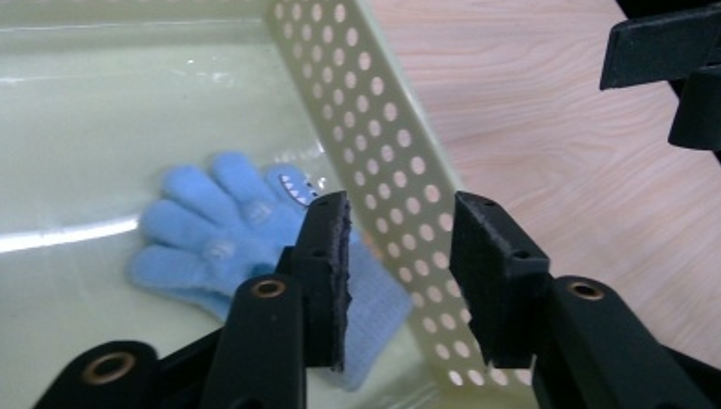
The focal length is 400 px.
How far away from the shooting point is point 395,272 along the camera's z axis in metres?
0.229

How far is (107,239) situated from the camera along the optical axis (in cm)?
18.6

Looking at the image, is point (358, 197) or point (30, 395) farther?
point (358, 197)

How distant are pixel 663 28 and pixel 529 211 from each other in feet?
0.611

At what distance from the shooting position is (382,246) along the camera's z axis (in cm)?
23.3

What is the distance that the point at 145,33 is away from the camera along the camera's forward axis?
229mm

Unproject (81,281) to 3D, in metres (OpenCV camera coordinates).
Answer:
(-0.123, 0.034, 0.176)

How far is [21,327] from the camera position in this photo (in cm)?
16.2

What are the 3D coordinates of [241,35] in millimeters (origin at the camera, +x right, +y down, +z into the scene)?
(-77, -109, 257)

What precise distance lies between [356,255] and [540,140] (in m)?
0.235

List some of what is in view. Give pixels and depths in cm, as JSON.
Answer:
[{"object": "blue glove", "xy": [226, 243], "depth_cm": 18.4}]

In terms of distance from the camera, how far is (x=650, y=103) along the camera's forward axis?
18.61 inches

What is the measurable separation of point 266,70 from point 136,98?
0.079 metres

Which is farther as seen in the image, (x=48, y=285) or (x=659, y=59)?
(x=48, y=285)

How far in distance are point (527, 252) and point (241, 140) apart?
199mm

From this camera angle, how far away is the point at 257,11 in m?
0.260

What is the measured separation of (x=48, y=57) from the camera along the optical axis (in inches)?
8.00

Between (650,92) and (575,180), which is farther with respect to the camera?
(650,92)
